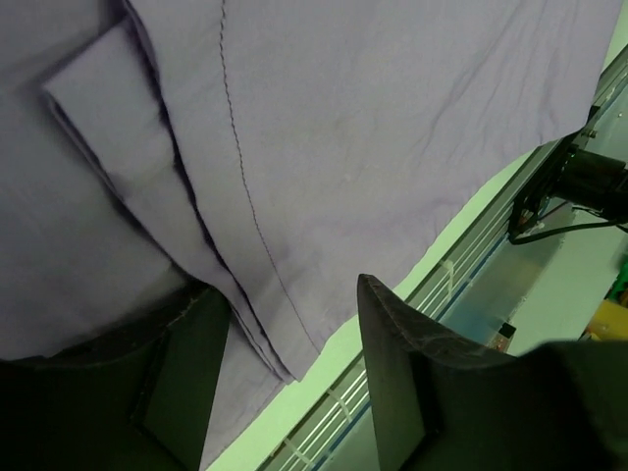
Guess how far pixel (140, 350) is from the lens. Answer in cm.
Close to 7.4 cm.
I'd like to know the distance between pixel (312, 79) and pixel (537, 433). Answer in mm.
Somewhere around 114 mm.
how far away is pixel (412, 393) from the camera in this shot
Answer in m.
It's 0.073 m away.
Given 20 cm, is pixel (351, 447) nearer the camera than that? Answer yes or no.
No.
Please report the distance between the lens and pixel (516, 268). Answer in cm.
Roughly 63.2 cm.
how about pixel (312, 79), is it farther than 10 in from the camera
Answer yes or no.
No.
